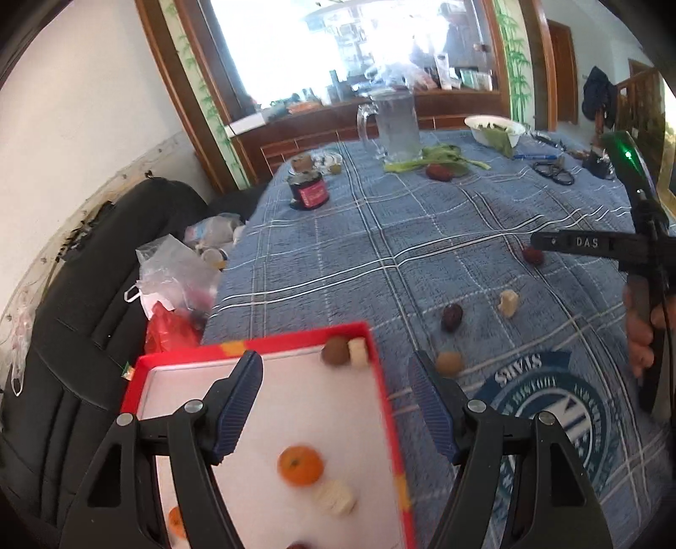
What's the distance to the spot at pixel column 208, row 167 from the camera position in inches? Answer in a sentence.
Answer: Along the camera's viewing axis, the spot at pixel column 208, row 167 is 47.6in out.
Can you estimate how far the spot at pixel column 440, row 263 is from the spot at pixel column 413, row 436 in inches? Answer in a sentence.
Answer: The vector from the spot at pixel column 413, row 436 to the spot at pixel column 440, row 263 has a length of 7.1in.
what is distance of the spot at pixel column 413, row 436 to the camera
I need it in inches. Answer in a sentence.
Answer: The image puts the spot at pixel column 413, row 436 at a depth of 6.3in.
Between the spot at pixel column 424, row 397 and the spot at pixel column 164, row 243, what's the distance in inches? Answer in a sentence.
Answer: The distance separating the spot at pixel column 424, row 397 and the spot at pixel column 164, row 243 is roughly 31.6in.
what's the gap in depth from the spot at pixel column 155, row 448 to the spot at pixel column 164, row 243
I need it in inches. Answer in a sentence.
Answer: The depth of the spot at pixel column 164, row 243 exceeds that of the spot at pixel column 155, row 448 by 23.4in.
